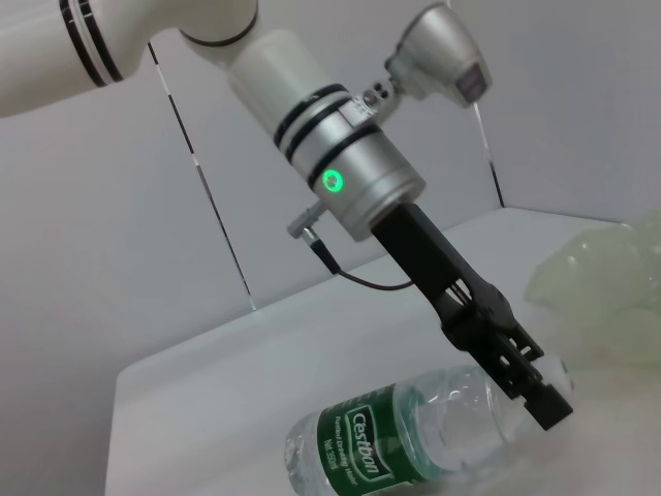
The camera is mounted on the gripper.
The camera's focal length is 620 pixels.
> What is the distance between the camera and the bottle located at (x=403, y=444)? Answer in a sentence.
The camera is separated from the bottle located at (x=403, y=444) by 36.3 centimetres.
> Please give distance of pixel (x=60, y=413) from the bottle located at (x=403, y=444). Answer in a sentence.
The vector from pixel (x=60, y=413) to the bottle located at (x=403, y=444) has a length of 62.9 centimetres.
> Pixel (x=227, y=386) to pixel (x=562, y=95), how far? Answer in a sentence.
From pixel (x=227, y=386) to pixel (x=562, y=95) it is 49.9 centimetres.
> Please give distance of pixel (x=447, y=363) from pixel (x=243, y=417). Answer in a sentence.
The actual distance between pixel (x=447, y=363) and pixel (x=243, y=417) is close to 19.3 centimetres.
